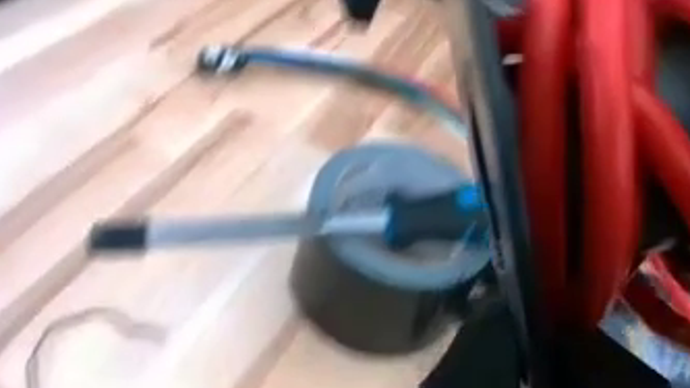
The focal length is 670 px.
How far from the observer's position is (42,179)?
43.0 centimetres

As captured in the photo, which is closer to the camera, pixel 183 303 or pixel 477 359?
pixel 477 359

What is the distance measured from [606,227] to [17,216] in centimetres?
38.9

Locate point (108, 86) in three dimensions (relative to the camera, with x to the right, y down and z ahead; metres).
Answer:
(-0.162, -0.075, 0.501)

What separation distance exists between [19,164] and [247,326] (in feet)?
0.567

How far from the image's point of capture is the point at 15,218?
0.406 meters

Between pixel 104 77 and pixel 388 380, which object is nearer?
pixel 388 380

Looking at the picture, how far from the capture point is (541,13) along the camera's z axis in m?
0.089

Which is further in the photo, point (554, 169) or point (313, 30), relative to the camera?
point (313, 30)

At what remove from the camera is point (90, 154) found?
0.452m

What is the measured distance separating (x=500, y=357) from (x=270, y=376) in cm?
30.5

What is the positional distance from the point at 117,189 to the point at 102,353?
0.379 ft

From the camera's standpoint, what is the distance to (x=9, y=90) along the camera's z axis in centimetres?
47.6

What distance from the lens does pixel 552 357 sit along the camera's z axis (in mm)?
80

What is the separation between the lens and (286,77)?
1.821 feet

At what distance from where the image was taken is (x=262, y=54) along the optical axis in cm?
54.5

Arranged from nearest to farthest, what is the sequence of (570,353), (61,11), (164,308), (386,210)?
(570,353)
(386,210)
(164,308)
(61,11)

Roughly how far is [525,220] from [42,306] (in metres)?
0.344

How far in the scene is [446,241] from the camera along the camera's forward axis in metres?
0.347

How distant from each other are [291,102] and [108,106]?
0.128 m

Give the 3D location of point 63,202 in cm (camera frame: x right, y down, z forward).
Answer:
(-16.3, 0.6, 42.1)

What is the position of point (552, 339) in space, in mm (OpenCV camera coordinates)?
(27, 19, 84)

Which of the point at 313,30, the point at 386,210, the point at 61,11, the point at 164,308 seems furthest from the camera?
the point at 313,30
